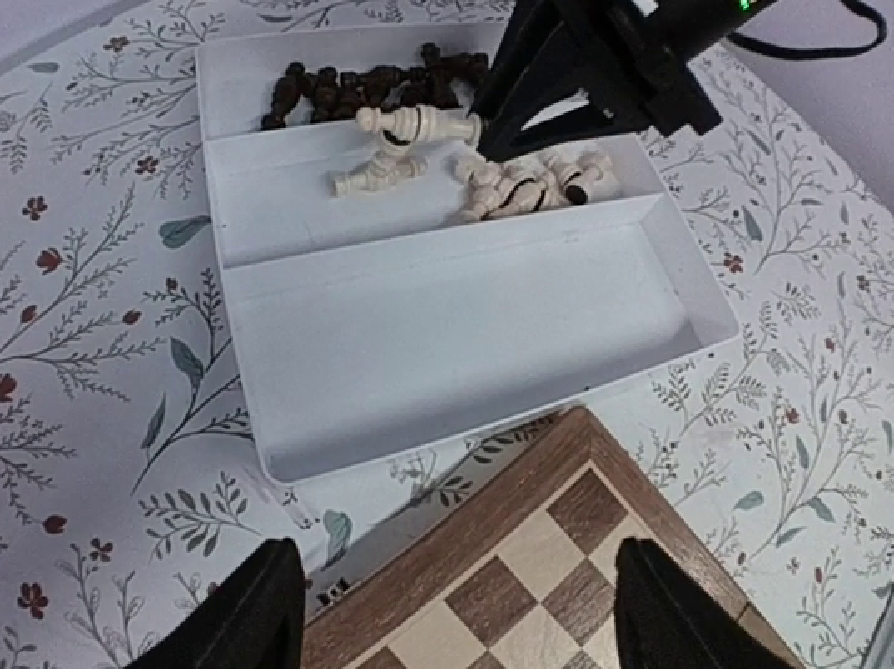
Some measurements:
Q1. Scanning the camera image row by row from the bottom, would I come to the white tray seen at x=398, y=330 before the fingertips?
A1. no

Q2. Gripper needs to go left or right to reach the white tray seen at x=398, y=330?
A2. left

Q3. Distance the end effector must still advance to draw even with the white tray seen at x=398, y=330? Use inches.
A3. 7.3

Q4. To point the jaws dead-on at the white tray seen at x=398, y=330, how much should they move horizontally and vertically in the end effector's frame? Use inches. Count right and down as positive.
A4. [-1.2, 2.3]

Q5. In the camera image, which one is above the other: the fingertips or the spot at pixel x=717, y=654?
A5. the fingertips

